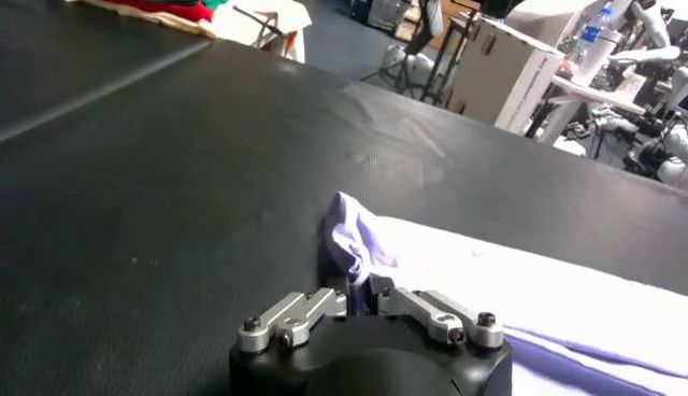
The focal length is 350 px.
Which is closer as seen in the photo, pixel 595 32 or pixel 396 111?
pixel 396 111

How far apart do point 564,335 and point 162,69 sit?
475 millimetres

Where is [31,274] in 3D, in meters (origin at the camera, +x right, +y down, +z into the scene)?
(-0.159, 0.038, 0.178)

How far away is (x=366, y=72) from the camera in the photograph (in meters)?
3.631

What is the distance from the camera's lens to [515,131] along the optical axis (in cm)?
130.9

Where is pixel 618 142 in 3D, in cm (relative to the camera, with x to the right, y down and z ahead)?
(306.5, -63.2, 391.0)

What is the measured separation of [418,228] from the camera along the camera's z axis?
0.290 meters

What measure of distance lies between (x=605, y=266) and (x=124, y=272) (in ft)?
1.338

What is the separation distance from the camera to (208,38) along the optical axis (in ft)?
1.785

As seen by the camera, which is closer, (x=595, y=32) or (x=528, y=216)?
(x=528, y=216)

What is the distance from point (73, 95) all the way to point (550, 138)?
1.652 meters

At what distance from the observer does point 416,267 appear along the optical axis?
0.270 meters

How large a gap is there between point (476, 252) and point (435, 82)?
3455 millimetres

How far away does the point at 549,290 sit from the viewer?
10.98 inches

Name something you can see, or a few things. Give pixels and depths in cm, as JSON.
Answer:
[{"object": "T-shirt", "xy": [352, 234], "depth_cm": 26.0}]

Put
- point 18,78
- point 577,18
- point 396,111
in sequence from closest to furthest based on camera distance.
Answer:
point 18,78
point 396,111
point 577,18

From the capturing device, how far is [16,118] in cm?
27.2

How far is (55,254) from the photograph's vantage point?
0.625 feet
